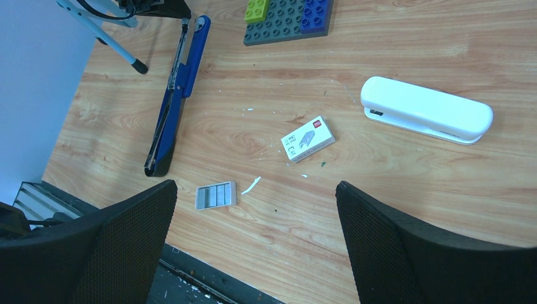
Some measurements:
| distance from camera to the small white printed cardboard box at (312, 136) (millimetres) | 304 |
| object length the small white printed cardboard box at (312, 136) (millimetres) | 55 |
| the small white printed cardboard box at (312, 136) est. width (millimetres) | 33 |
